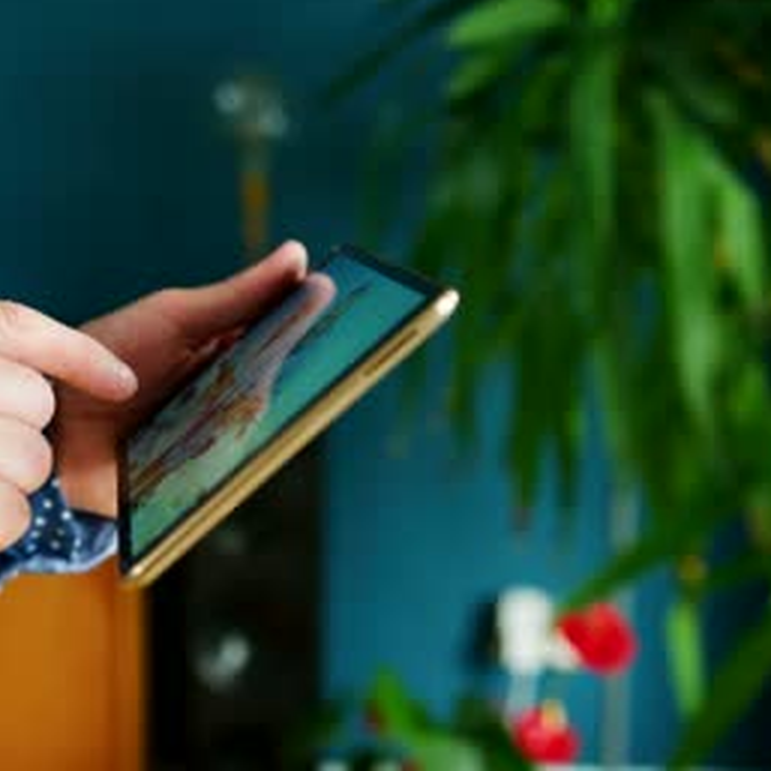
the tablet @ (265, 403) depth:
92cm.
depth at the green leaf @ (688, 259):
160cm.
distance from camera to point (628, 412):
180cm.
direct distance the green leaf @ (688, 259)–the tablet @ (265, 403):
78cm.
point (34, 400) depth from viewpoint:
94cm.
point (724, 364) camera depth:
169cm.
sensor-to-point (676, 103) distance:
165cm.
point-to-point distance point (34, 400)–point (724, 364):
92cm.
